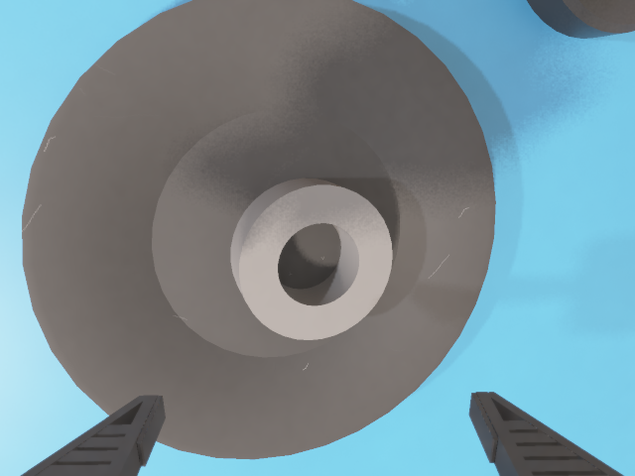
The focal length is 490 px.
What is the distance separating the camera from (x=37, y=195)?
0.152 metres

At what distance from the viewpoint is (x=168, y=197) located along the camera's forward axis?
17.7cm

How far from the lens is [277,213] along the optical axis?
172 mm

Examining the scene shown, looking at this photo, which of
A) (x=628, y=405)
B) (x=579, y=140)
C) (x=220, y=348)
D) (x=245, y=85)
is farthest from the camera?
(x=628, y=405)

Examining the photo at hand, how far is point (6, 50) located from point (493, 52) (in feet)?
0.600

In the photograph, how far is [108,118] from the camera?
156 millimetres

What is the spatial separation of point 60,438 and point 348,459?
0.128 m

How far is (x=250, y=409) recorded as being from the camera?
0.655 ft

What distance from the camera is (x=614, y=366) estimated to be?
0.283 m

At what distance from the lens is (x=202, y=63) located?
16.2 centimetres

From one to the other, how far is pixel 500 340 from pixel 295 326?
0.403 feet

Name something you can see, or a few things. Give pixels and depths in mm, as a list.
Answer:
- plate [184, 190]: 178 mm

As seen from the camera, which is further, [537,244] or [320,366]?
[537,244]

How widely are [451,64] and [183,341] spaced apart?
15.7 centimetres

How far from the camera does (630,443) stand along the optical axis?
0.306m

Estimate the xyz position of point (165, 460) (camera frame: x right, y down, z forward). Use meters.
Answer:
(-0.064, 0.094, 0.206)

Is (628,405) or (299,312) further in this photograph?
(628,405)

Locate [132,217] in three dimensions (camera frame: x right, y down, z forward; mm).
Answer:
(-65, -7, 171)
